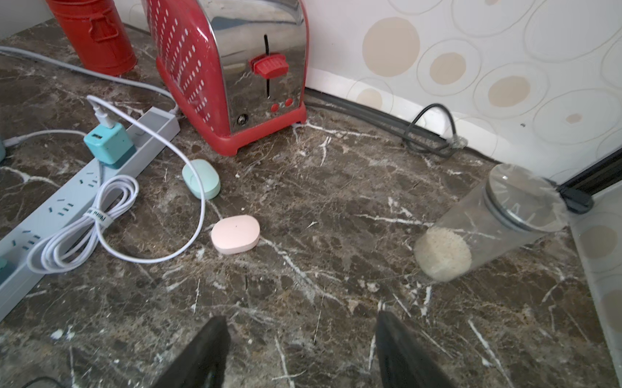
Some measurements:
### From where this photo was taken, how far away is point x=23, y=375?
Point x=23, y=375 sits about 22.3 cm away.

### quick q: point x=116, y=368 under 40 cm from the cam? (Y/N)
Y

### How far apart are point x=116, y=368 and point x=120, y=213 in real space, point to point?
Just about 15.9 cm.

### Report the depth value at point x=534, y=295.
About 35.3 cm.

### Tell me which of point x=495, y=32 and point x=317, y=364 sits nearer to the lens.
Point x=317, y=364 is the nearer one.

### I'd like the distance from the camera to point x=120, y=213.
Roughly 30.1 cm.

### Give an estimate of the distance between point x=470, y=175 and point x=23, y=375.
Around 64.0 cm, point to point.

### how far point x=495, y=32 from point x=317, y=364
Around 51.7 cm.

